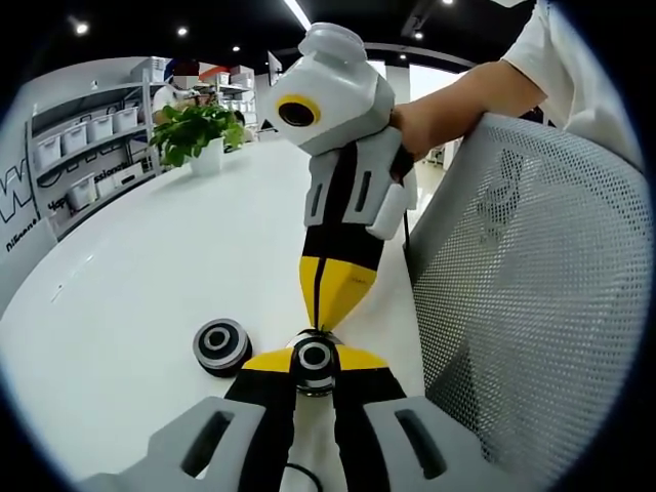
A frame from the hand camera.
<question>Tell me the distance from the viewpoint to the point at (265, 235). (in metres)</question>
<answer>Approx. 0.285 m</answer>
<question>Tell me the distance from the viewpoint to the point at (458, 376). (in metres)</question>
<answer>Approx. 0.114 m</answer>
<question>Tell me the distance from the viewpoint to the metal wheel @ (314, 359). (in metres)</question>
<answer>Approx. 0.125 m</answer>
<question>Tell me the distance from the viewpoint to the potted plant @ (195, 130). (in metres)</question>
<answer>Approx. 0.565 m</answer>
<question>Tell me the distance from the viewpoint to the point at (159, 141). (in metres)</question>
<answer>Approx. 0.528 m</answer>
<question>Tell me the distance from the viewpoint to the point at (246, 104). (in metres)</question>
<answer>Approx. 3.589 m</answer>
